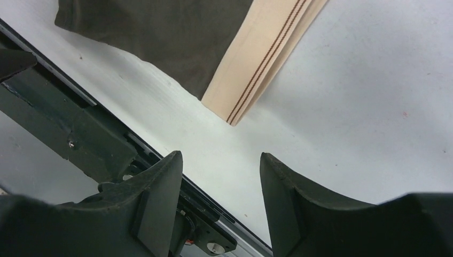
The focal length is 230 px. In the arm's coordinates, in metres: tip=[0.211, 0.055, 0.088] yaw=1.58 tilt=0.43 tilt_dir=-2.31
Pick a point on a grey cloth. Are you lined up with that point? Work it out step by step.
Grey cloth: pixel (177, 32)
Going straight down, the gripper lands at: (248, 104)
Offset right in the picture ≈ -0.066 m
Offset up in the picture ≈ 0.057 m
Picture right, in the arm's axes = (cos(yaw), sin(yaw)) = (cos(1.58), sin(1.58)) = (-0.009, 1.000)
Picture up, in the arm's axes = (-sin(yaw), cos(yaw)) = (-1.000, -0.009)
Move = offset right * picture right + offset up * picture up = -0.066 * (-0.009, 1.000) + 0.057 * (-1.000, -0.009) = (-0.056, -0.067) m
Target = tip + move = (0.211, 0.055) + (-0.056, -0.067) = (0.155, -0.012) m
Distance to move = sqrt((-0.056)^2 + (-0.067)^2) = 0.087 m
Lined up (within 0.02 m)? 0.087 >= 0.02, so no
